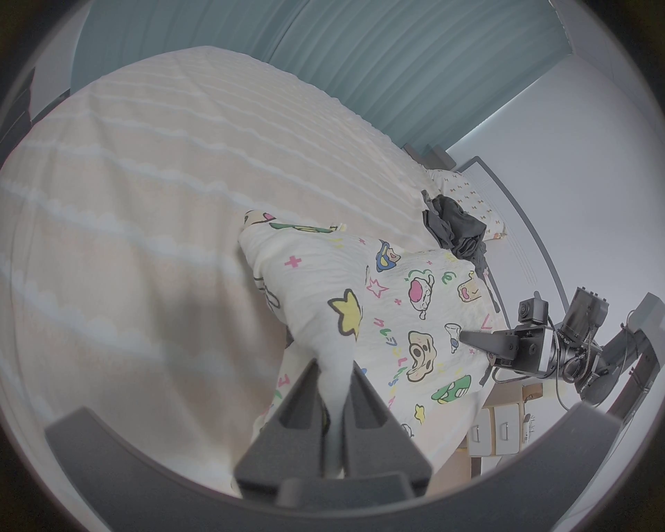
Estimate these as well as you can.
how far away is the point at (212,300) from the camera in this shot
I need it in cm.
Answer:
11.6cm, roughly.
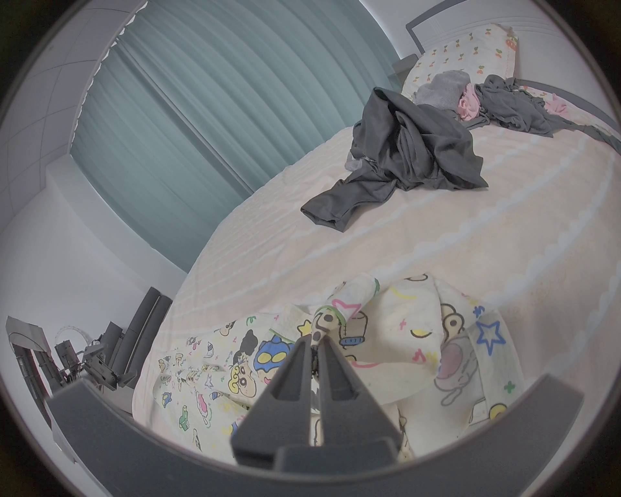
how far away is the point at (399,297) from the camera in this shot
I need it in cm.
Answer:
12.3cm, roughly.
